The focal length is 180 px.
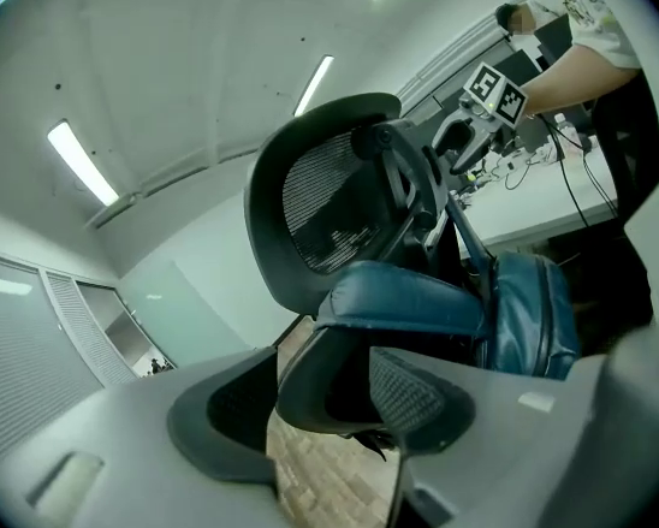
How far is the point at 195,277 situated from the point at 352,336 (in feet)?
9.515

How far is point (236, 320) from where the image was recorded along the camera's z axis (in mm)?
2500

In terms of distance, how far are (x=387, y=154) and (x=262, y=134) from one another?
4.051 m

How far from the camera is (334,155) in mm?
162

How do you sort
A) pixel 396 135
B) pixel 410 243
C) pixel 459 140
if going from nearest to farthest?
pixel 396 135 → pixel 410 243 → pixel 459 140

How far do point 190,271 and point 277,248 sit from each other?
112.81 inches

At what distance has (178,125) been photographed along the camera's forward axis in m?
1.582

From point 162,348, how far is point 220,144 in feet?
10.967

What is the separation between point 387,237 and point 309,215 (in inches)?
3.84

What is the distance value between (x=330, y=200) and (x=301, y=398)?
19.6 cm

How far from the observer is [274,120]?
2.892 meters

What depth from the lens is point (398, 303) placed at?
151 millimetres

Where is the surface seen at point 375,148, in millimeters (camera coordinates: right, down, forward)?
(46, -114, 159)

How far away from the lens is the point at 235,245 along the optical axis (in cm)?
266.9

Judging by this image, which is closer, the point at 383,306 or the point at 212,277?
the point at 383,306

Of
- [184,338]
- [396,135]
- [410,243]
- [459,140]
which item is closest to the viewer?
[396,135]

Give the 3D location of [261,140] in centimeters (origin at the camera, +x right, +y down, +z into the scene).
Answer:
(-139.7, -258.6, 320.2)

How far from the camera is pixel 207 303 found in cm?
230.7

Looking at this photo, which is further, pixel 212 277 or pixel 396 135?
pixel 212 277

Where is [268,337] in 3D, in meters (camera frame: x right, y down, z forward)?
(-0.980, 1.195, 2.735)

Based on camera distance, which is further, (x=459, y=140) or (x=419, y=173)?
(x=459, y=140)

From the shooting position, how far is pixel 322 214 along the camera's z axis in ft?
0.590

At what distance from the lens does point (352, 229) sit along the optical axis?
0.651ft
